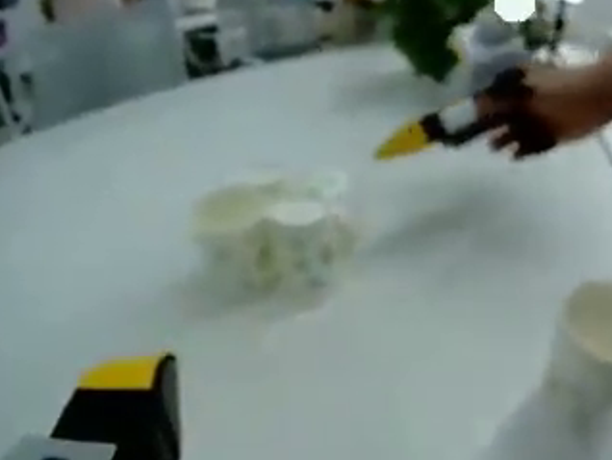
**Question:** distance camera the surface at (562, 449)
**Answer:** 21.2 centimetres.

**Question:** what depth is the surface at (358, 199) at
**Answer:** 50.4 centimetres.

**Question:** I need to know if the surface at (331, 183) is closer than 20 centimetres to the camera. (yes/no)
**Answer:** No.

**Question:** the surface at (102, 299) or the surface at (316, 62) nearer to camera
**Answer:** The surface at (102, 299).

